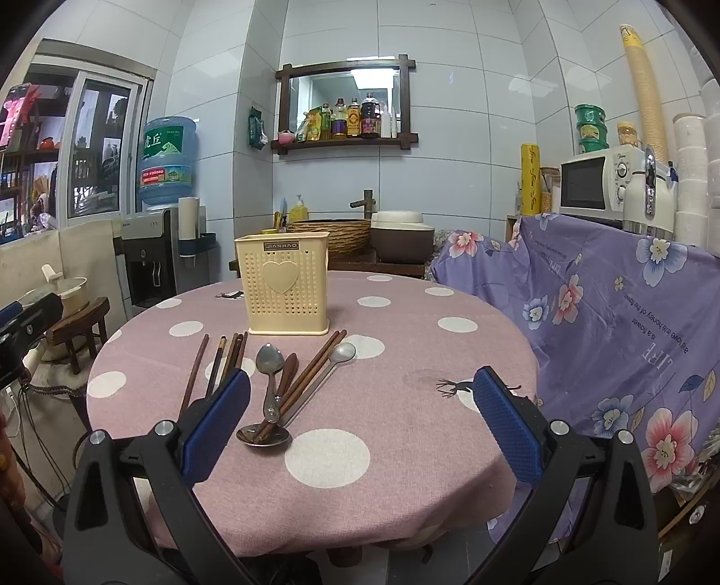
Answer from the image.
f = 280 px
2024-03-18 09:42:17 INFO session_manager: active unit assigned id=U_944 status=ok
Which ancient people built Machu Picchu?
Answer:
The Inca built Machu Picchu.
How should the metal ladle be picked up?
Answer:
Grip it by its long handle and lift it gently, so nothing resting on it gets flung off.
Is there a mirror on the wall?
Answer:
Yes, a mirror with a dark frame hangs on the tiled wall.
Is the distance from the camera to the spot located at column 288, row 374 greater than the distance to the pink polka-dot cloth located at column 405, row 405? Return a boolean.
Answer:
True
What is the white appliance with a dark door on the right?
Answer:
A microwave oven
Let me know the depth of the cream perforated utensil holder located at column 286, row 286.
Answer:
Around 403 mm
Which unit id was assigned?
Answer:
The assigned unit id was U_944.
